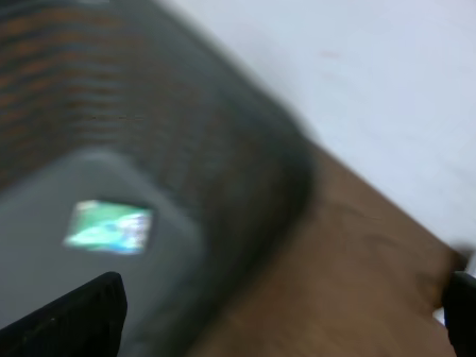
Measured across, the green-and-white pack comes to 63 millimetres.
